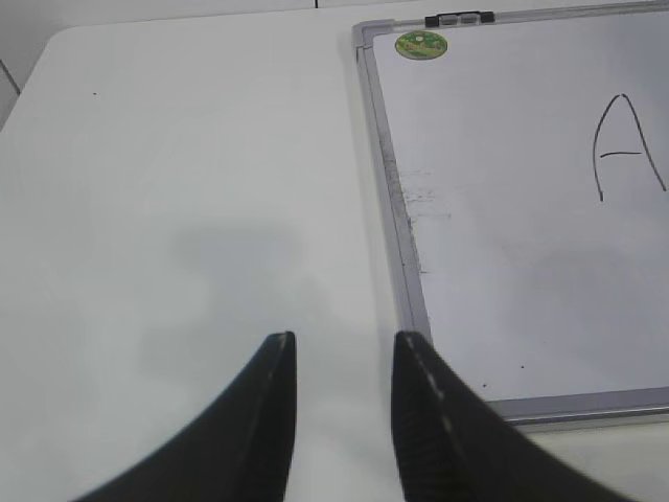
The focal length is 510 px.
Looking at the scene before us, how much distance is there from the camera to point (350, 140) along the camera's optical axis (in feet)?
1.515

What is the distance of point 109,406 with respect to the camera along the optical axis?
319 mm

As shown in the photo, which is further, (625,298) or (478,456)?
(625,298)

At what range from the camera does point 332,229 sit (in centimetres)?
39.9

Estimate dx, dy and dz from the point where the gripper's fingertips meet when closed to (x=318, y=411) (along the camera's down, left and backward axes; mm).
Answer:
(76, 12, -192)

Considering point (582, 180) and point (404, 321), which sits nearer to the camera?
point (404, 321)

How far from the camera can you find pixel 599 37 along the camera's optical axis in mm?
534

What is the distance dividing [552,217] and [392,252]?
12.5 cm

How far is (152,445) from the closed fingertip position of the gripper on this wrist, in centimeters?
23.3

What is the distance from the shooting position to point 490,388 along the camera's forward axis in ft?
1.021

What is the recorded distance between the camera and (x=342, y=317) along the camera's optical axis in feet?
1.153

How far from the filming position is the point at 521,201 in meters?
0.402

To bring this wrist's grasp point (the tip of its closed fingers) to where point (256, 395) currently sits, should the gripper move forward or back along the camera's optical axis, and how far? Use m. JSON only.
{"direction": "back", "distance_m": 0.033}

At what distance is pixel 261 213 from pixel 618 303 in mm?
263

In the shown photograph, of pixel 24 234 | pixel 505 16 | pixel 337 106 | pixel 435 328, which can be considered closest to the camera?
pixel 435 328

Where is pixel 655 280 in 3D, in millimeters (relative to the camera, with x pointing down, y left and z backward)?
(32, -218, -353)

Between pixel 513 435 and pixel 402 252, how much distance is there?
0.988ft

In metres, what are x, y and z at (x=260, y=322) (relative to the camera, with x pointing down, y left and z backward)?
(0.061, 0.051, -0.352)

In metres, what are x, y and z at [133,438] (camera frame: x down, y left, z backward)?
(0.121, 0.119, -0.307)

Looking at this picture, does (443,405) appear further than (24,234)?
No

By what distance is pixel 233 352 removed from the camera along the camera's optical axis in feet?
1.109

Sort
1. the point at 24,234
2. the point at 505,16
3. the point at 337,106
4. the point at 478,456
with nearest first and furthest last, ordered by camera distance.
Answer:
the point at 478,456 < the point at 24,234 < the point at 337,106 < the point at 505,16

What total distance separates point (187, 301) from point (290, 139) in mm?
179

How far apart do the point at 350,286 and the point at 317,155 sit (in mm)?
138

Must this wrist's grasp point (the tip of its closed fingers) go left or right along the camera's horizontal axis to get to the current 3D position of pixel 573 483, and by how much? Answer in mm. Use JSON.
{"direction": "right", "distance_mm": 27}

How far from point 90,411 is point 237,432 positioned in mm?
287

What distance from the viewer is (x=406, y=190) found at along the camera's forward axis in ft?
1.359
